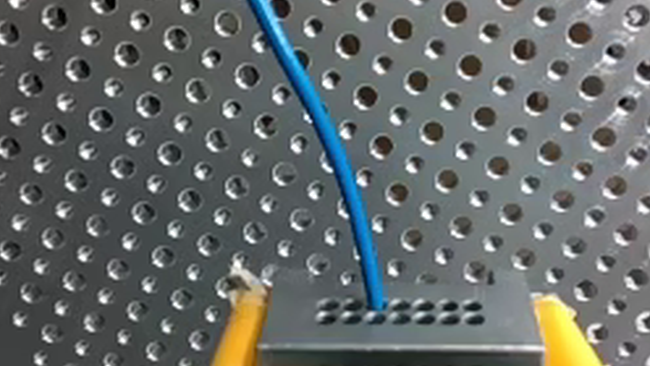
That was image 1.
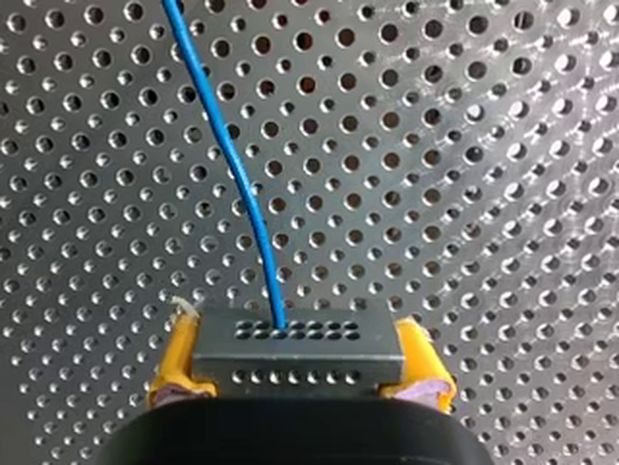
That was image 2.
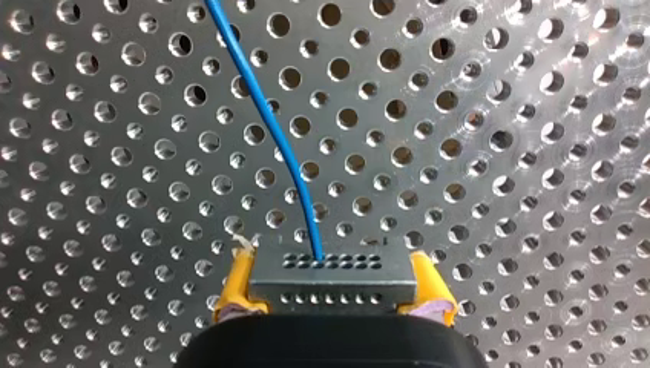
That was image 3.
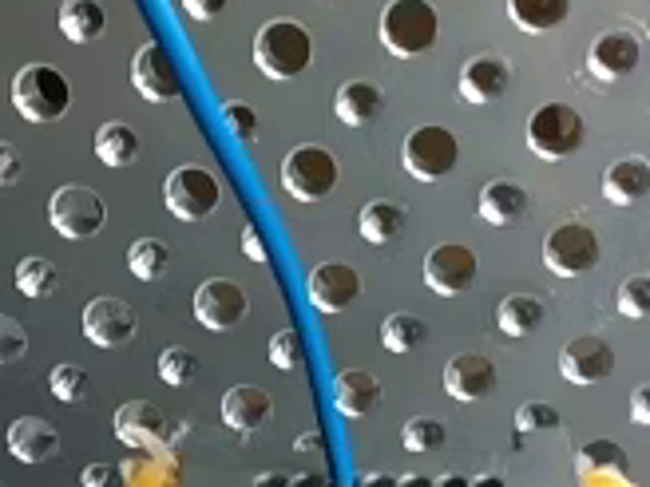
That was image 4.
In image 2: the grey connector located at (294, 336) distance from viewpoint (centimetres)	12.8
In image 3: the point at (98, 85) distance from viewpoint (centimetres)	19.1
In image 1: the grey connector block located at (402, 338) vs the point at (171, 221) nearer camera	grey connector block located at (402, 338)
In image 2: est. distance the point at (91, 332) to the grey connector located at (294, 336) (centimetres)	25.0
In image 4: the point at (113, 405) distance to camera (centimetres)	21.2
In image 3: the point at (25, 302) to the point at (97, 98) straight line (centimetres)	11.9
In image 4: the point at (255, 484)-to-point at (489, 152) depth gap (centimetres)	4.9
